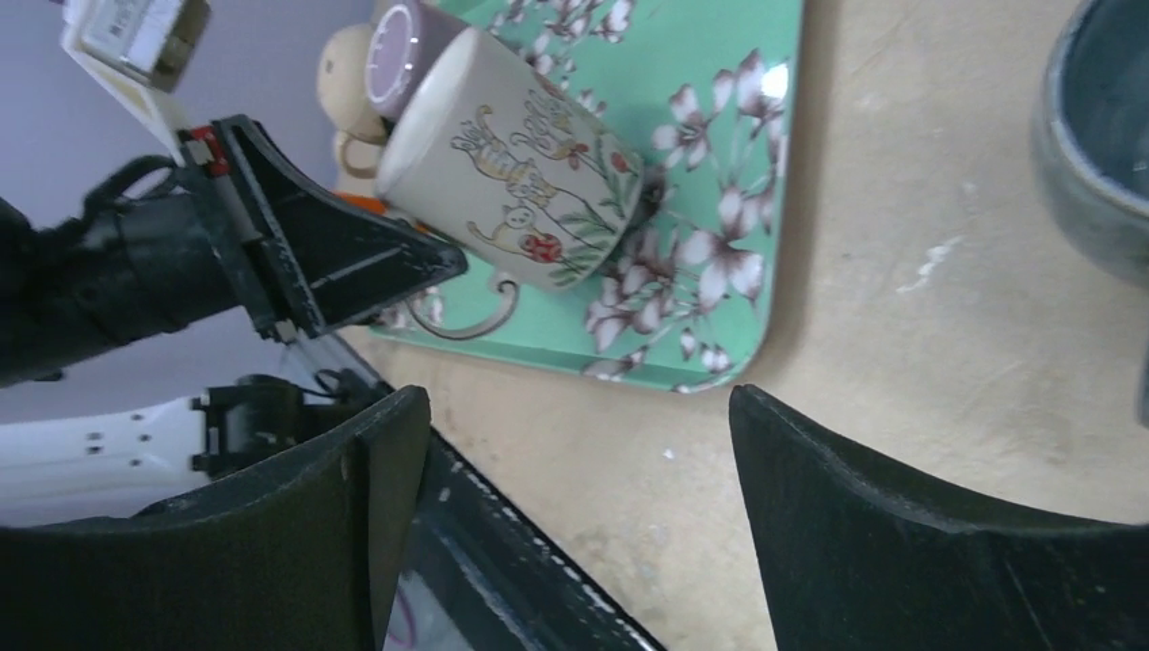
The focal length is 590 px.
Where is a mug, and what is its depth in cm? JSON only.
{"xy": [508, 170], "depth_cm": 29.4}
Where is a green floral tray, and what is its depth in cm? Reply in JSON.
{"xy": [676, 67], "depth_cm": 33.8}
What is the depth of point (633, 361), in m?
0.34
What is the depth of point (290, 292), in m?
0.26
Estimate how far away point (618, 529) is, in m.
0.35
